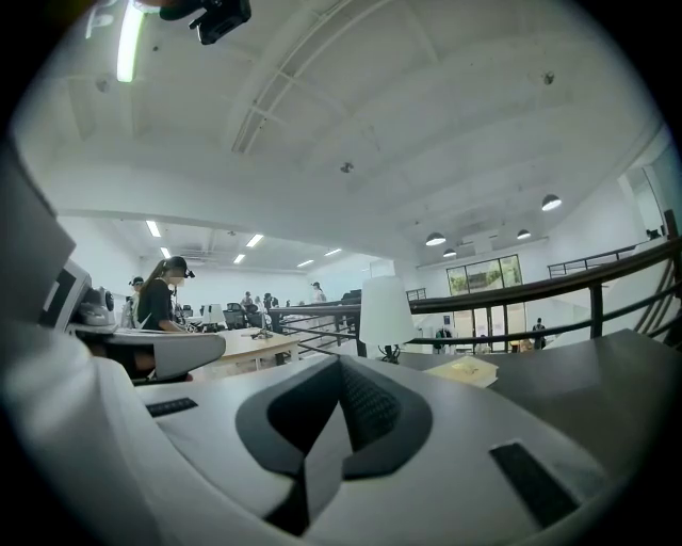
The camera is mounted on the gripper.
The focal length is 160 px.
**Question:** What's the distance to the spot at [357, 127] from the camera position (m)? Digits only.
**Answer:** 1.79

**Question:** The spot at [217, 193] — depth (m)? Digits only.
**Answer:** 1.52

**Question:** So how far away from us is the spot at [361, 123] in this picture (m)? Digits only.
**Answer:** 1.73

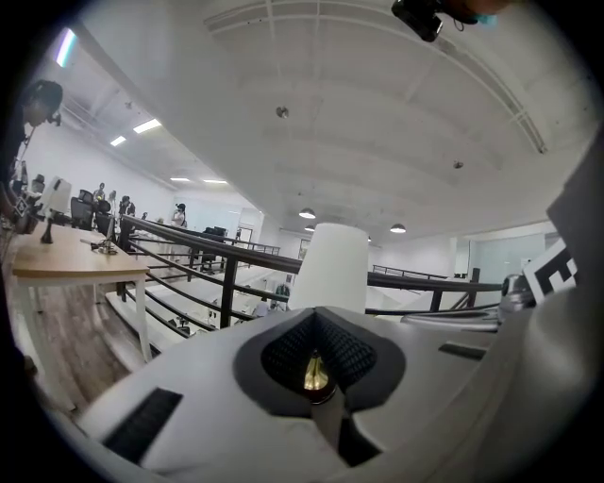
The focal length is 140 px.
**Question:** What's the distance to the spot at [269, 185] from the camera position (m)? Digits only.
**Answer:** 3.93

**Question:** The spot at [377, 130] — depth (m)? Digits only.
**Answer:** 1.99

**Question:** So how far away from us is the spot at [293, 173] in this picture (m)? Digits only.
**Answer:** 3.83

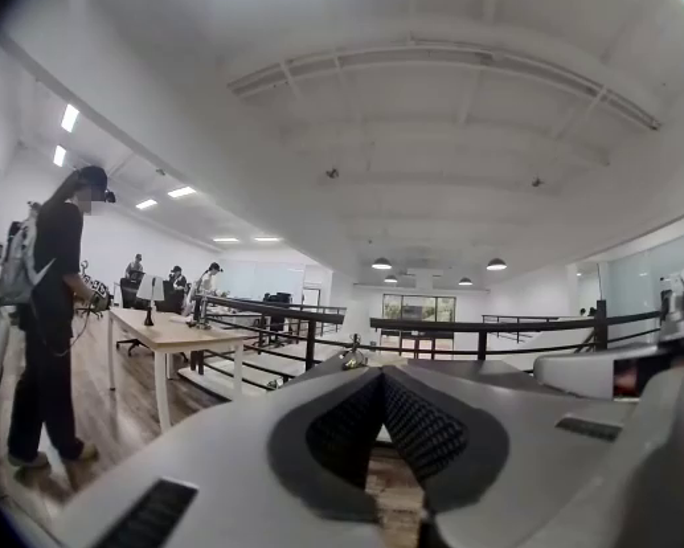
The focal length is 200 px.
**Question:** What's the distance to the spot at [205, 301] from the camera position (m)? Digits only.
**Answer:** 1.54

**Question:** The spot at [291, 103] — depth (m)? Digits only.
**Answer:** 1.97

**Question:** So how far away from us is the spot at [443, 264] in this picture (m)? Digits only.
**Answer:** 6.30

